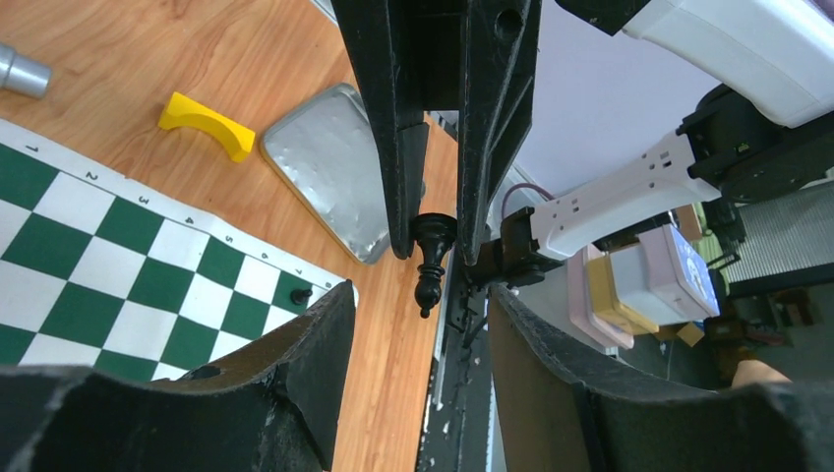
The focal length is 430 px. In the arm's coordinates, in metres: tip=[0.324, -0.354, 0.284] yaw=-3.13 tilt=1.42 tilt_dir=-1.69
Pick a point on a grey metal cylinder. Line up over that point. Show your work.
Grey metal cylinder: pixel (25, 74)
Spot straight below the gripper: (420, 290)
Error right in the picture ≈ -0.157 m
Error up in the picture ≈ 0.179 m
Picture right, in the arm's axes = (cos(yaw), sin(yaw)) = (cos(-3.13), sin(-3.13)) = (-1.000, -0.012)
Picture up, in the arm's axes = (-sin(yaw), cos(yaw)) = (0.012, -1.000)
Move = error right · picture right + error up · picture up = -0.157 · (-1.000, -0.012) + 0.179 · (0.012, -1.000) = (0.159, -0.177) m
Target = tip + move = (0.324, -0.354) + (0.159, -0.177) = (0.483, -0.531) m
Distance to move = √(0.159² + (-0.177)²) = 0.238 m
Lined up already (within 0.02 m)? 0.238 ≥ 0.02, so no
